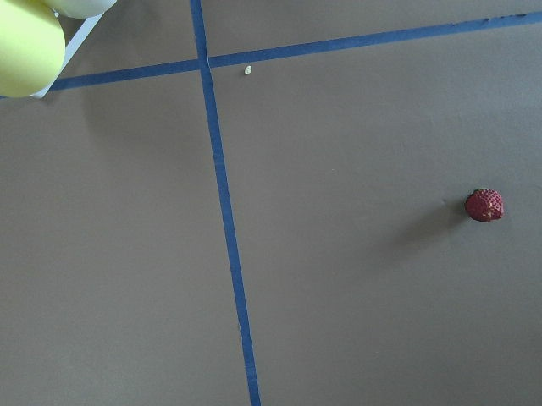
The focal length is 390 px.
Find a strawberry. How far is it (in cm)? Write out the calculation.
Position in the image: (484, 206)
Edges: (483, 189), (483, 222)
Span in pixels = 222 − 189 = 33 px
True span ≈ 3.0 cm
Distance = focal length × true span / span in pixels = 390 × 3.0 / 33 = 35.5 cm
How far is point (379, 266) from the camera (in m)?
0.379
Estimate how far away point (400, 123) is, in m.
0.368
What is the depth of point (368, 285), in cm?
38.0
